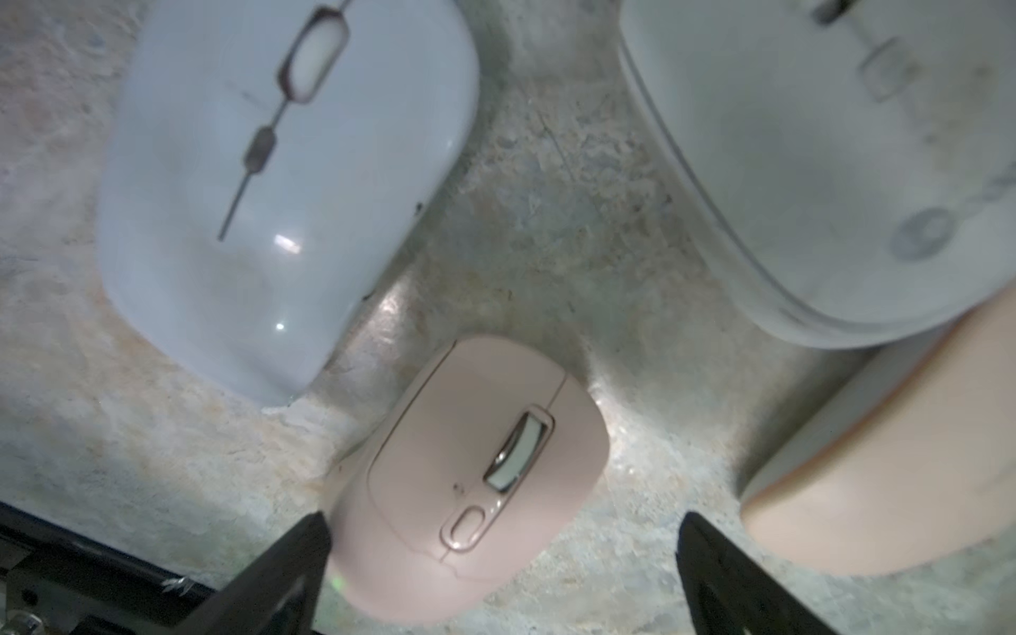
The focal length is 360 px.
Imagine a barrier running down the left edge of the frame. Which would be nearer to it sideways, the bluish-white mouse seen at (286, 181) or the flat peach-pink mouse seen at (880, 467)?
the bluish-white mouse
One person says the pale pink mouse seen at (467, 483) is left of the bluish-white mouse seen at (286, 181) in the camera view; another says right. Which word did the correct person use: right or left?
right
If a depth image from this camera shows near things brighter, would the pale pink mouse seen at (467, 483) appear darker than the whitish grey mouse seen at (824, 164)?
yes
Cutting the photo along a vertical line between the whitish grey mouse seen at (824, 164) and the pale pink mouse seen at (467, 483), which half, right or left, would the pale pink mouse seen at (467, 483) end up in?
left
